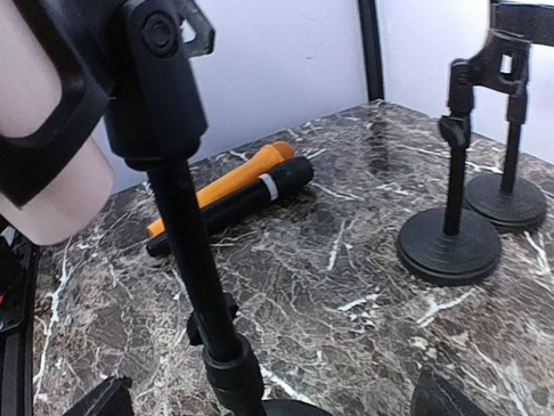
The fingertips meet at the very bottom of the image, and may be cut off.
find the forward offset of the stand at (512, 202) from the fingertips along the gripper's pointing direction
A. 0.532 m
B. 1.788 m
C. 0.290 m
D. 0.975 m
C. 0.290 m
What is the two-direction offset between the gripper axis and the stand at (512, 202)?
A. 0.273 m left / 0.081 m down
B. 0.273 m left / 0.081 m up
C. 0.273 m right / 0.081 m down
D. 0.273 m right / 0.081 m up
C. 0.273 m right / 0.081 m down
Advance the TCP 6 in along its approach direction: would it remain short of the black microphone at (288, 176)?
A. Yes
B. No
A. Yes
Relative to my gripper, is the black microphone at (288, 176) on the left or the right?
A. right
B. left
A. right
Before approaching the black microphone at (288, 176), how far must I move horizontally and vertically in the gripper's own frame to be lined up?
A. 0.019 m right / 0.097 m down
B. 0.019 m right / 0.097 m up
A. 0.019 m right / 0.097 m down
